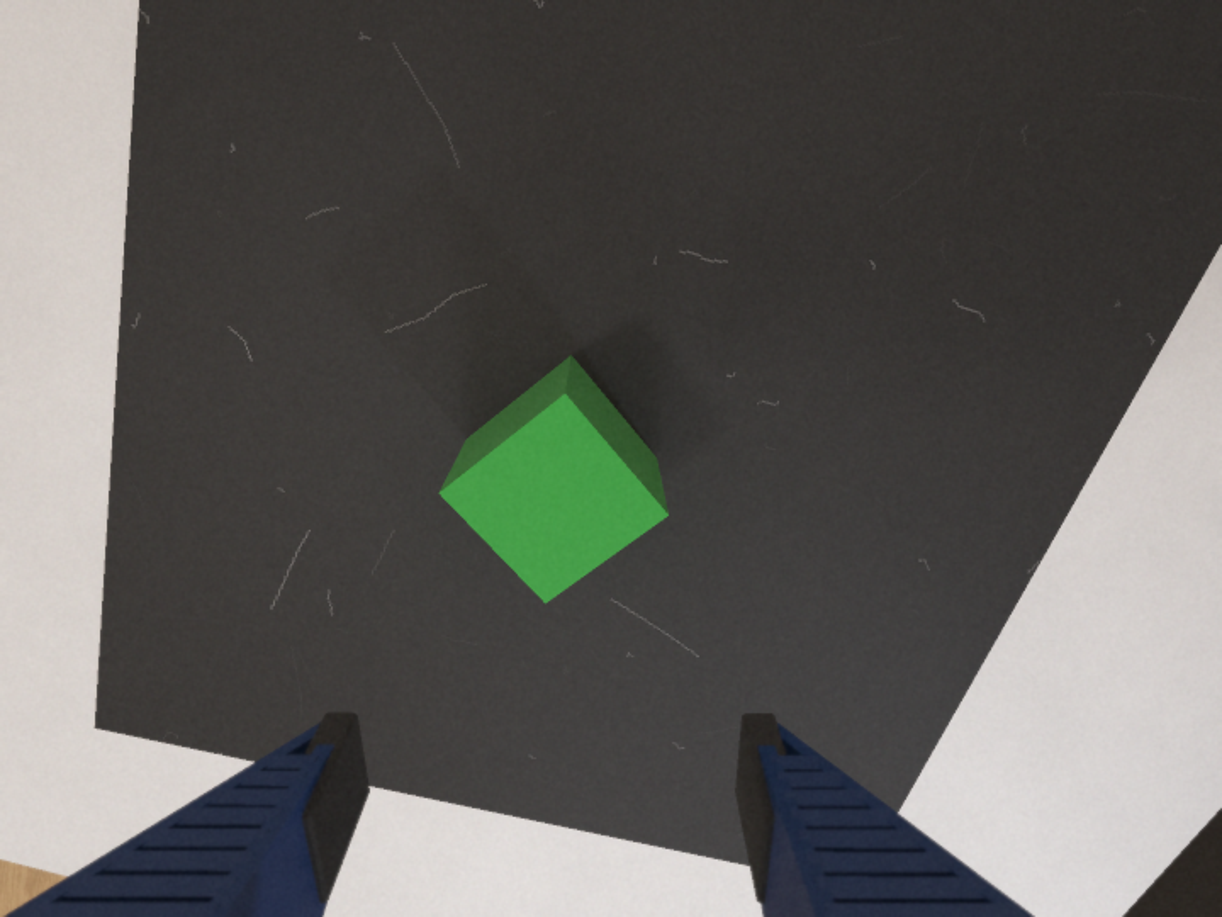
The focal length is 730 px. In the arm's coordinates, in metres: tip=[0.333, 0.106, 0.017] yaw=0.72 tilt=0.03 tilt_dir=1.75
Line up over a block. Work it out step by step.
Block: at (557, 481)
Going straight down, the gripper lands at: (572, 496)
Error right in the image ≈ -0.005 m
Error up in the image ≈ 0.005 m
Image right, in the arm's axes = (cos(yaw), sin(yaw)) = (cos(0.72), sin(0.72)) = (0.752, 0.659)
Image up, in the arm's axes = (-sin(yaw), cos(yaw)) = (-0.659, 0.752)
Move = error right × image right + error up × image up = -0.005 × (0.752, 0.659) + 0.005 × (-0.659, 0.752) = (-0.007, 0.000) m
Target = tip + move = (0.333, 0.106) + (-0.007, 0.000) = (0.326, 0.106) m
Length of the move = √((-0.007)² + 0.000²) = 0.007 m
Lined up to begin with (within 0.02 m)? 0.007 < 0.02, so yes
